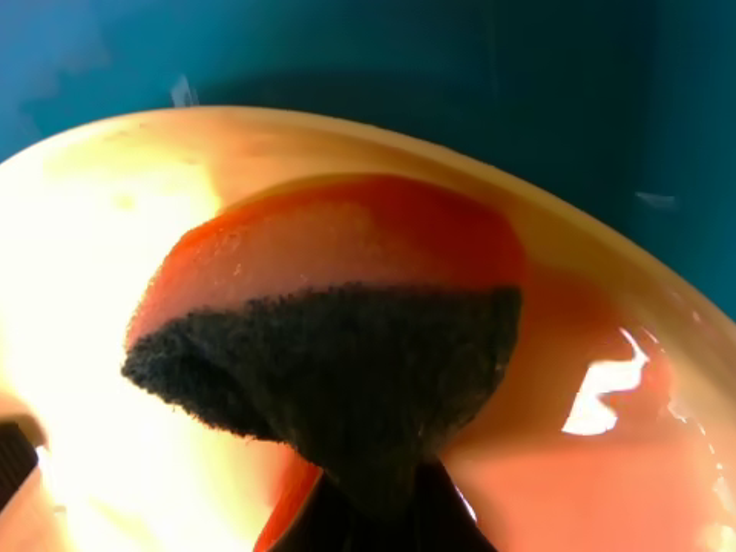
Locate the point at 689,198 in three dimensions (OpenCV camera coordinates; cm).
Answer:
(4.9, -1.2, 7.4)

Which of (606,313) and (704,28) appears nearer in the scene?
(704,28)

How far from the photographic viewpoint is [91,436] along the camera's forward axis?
0.128m

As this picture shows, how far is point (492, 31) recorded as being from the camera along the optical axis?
72 millimetres

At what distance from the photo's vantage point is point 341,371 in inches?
2.73

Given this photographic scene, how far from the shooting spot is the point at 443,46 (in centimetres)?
7.4

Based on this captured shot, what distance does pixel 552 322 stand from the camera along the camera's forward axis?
0.087 m

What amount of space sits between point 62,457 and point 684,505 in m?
0.149

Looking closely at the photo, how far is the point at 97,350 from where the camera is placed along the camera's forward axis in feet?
0.382

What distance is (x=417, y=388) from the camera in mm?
71

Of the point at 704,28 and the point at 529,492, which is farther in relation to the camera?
the point at 529,492

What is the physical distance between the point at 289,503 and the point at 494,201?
3.37 inches

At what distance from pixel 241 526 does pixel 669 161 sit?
12.4 centimetres

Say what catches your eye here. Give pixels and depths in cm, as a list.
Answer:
- plate [34,307]: 11.7 cm

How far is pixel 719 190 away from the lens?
72mm

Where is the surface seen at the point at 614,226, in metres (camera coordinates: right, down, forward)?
(0.040, -0.008, 0.079)

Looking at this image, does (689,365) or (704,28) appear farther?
(689,365)
